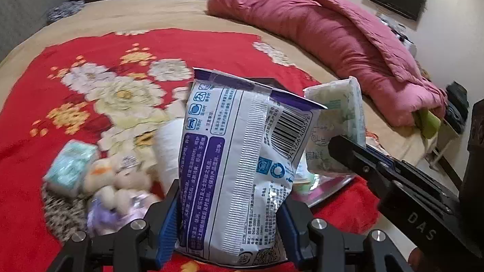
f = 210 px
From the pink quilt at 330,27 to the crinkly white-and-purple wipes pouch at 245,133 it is 88.0 centimeters.
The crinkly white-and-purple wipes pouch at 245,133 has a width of 5.7 centimeters.
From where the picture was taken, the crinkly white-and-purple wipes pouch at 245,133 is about 9.7 centimeters away.
